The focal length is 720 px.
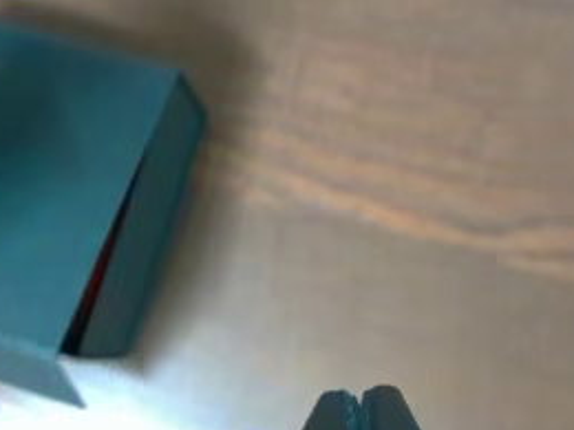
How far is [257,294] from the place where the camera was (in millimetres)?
494

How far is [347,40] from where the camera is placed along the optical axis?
1.700ft

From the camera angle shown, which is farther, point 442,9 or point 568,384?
point 442,9

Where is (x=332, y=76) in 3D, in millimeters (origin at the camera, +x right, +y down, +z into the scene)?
(34, -101, 515)

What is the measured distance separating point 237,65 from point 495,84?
18.8 cm

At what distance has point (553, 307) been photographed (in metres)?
0.469

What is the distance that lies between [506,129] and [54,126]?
0.298 m

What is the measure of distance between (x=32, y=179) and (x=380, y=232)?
0.224 meters

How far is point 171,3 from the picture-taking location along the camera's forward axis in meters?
0.539

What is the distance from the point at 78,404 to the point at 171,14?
11.13 inches

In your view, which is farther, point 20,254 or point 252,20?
point 252,20

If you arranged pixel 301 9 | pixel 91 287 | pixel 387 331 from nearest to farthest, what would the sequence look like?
1. pixel 91 287
2. pixel 387 331
3. pixel 301 9

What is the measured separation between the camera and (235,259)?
0.500m

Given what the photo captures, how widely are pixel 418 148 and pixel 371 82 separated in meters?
0.059

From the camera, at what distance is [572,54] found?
0.496 metres

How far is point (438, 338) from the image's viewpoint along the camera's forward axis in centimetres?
47.4

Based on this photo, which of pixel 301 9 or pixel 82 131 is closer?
pixel 82 131

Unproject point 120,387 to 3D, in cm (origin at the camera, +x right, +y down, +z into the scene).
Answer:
(-10.9, 11.4, 49.4)

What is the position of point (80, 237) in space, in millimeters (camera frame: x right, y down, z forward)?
(-117, 12, 424)

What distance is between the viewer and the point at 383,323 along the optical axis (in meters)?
0.480

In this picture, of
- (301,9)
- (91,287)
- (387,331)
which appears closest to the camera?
(91,287)

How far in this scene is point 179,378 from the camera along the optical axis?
1.609 ft

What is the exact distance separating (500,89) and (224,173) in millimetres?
205
